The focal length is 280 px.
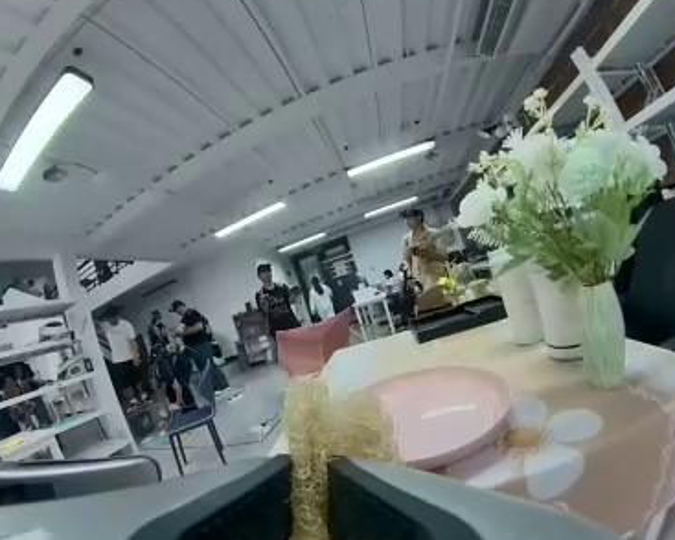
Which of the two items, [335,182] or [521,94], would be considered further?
[335,182]

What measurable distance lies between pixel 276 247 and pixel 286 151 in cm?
177.6

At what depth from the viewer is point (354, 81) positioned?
2511 mm

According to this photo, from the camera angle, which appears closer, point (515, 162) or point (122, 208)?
point (515, 162)

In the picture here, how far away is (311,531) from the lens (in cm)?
7.9

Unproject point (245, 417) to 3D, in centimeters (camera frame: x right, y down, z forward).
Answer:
(-100.3, 160.6, 265.2)

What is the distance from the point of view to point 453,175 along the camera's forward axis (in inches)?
204.69

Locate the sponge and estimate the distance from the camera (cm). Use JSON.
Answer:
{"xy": [324, 427], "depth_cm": 10.0}

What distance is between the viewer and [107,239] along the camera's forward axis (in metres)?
3.156

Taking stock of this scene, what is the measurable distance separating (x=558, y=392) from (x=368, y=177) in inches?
198.17

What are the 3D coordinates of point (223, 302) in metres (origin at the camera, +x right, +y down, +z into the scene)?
(-2.009, 0.532, 4.630)

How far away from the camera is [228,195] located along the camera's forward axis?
12.991ft

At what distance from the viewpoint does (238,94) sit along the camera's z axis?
225.0 cm

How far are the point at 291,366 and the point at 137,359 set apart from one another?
286.6 cm

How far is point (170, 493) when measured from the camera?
0.166ft

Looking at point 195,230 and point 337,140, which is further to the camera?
point 195,230

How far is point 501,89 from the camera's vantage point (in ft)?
10.423

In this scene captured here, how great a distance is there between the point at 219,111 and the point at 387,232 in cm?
341.9
